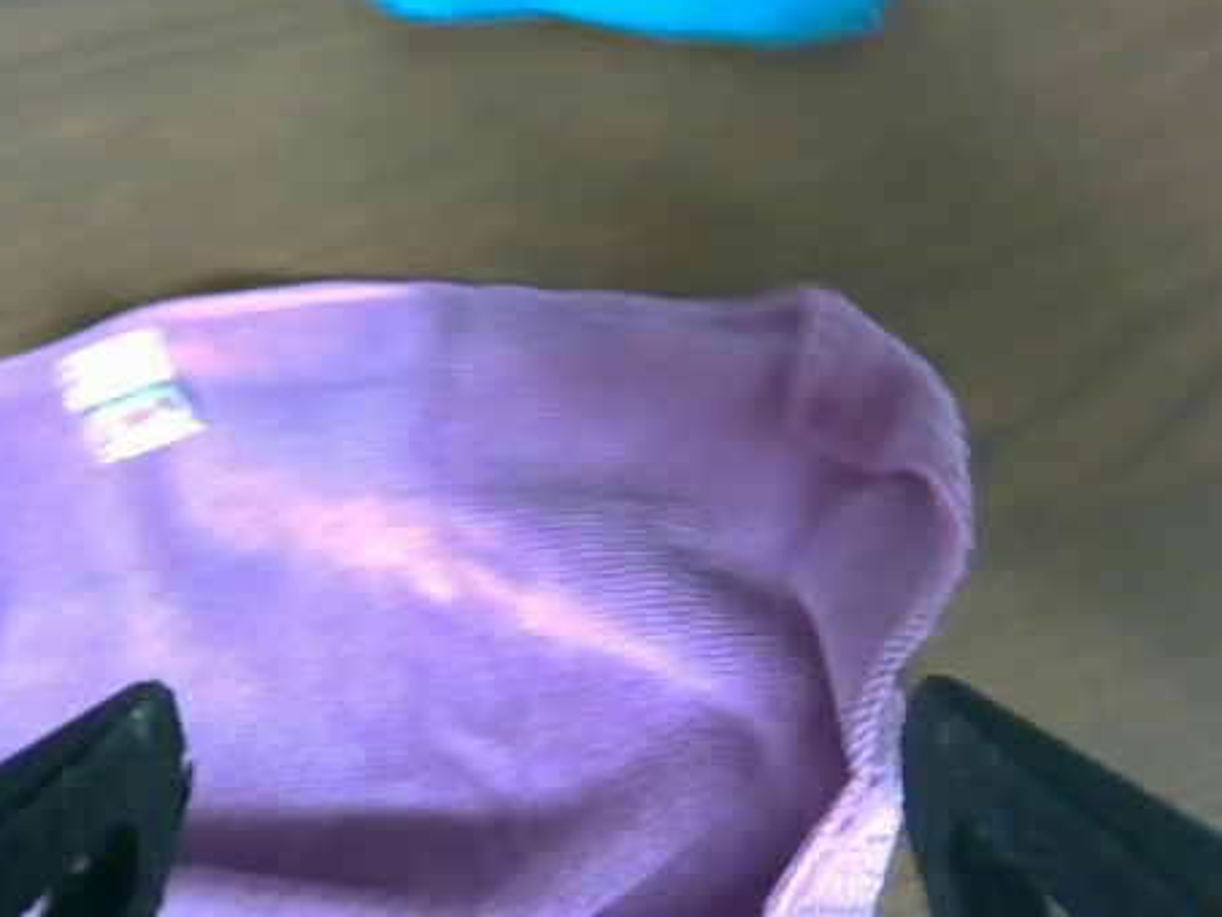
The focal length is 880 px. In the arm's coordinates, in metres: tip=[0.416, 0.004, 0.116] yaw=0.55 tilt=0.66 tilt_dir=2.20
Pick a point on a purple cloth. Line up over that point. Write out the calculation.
Purple cloth: at (523, 577)
Spot straight below the gripper: (561, 686)
Gap right in the picture ≈ -0.009 m
Gap up in the picture ≈ 0.025 m
Picture right, in the arm's axes = (cos(yaw), sin(yaw)) = (cos(0.55), sin(0.55)) = (0.853, 0.523)
Picture up, in the arm's axes = (-sin(yaw), cos(yaw)) = (-0.523, 0.853)
Move = gap right × picture right + gap up × picture up = -0.009 × (0.853, 0.523) + 0.025 × (-0.523, 0.853) = (-0.021, 0.017) m
New position = tip + move = (0.416, 0.004) + (-0.021, 0.017) = (0.395, 0.021) m
Length of the move = √((-0.021)² + 0.017²) = 0.027 m
Lined up to begin with (within 0.02 m)? 0.027 ≥ 0.02, so no
